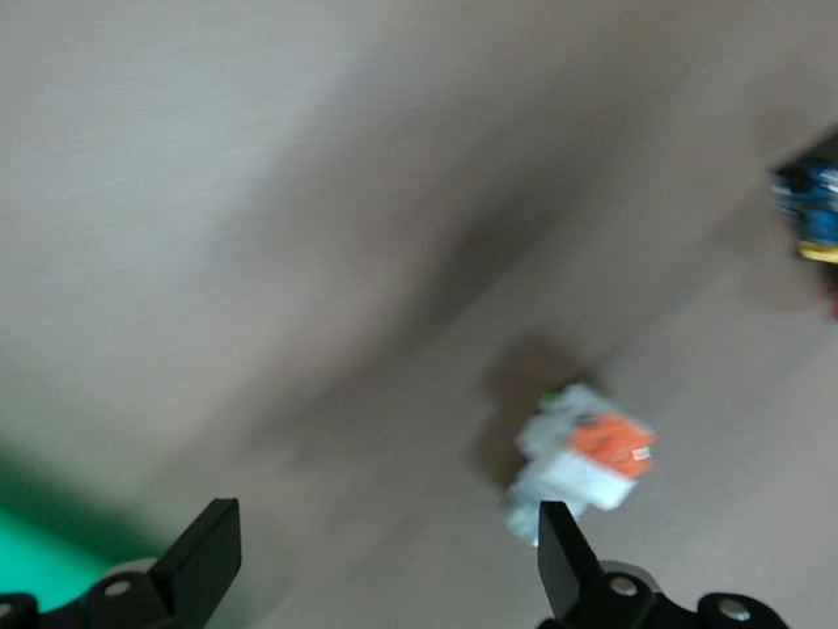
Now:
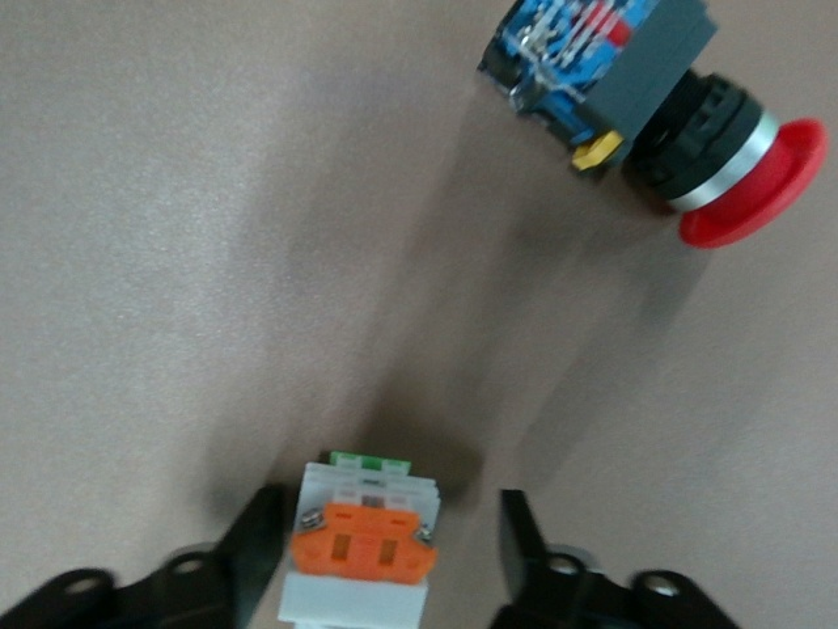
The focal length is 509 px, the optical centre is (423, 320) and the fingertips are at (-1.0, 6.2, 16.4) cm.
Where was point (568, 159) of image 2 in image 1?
[795, 245]
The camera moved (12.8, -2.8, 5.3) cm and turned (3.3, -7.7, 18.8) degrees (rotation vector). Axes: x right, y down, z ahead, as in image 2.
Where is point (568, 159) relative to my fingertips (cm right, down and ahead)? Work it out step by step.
Match in image 1: (795, 245)
Lens distortion: small
With the camera's turn undone = (795, 245) rotated by (-3.3, 7.7, -18.8) degrees = (858, 129)
Parallax in x = 858 − 568 = 290 px
Pixels from centre = 858 − 423 = 435 px
Depth = (focal length × move right − pixels from centre × move ahead) ÷ parallax = (509 × 12.8 − 435 × 5.3) ÷ 290 = (6515.2 − 2305.5) ÷ 290 = 4209.7 ÷ 290 = 14.5 cm
Right of the camera = (x − centre x) × depth ÷ focal length = (568 − 423) × 14.5 ÷ 509 = 4.1 cm
Down from the camera = (y − centre y) × depth ÷ focal length = (159 − 320) × 14.5 ÷ 509 = -4.6 cm
From the fingertips = (right, down, depth) − fingertips = (4.1, -4.6, 14.5) − (-1.0, 6.2, 16.4) = (5.1, -10.8, -1.9) cm
Would the fingertips close on that exact spot? no
